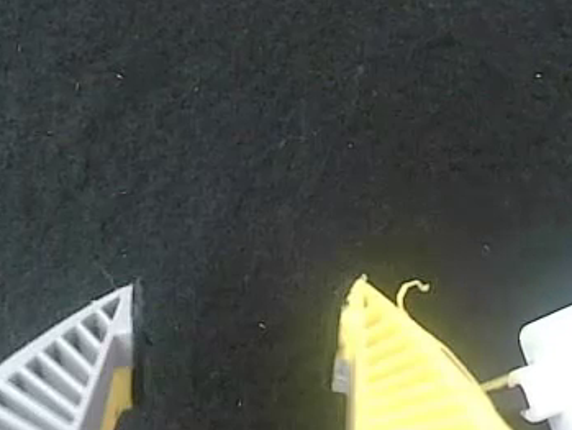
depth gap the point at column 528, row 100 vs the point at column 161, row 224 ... 3.3 centimeters.
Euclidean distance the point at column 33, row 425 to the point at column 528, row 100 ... 16.1 centimeters.
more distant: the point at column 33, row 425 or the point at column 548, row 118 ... The point at column 548, row 118.
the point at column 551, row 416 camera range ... 16.8 centimeters.
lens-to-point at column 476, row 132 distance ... 20.0 centimeters.
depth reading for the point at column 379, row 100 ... 19.8 centimeters.
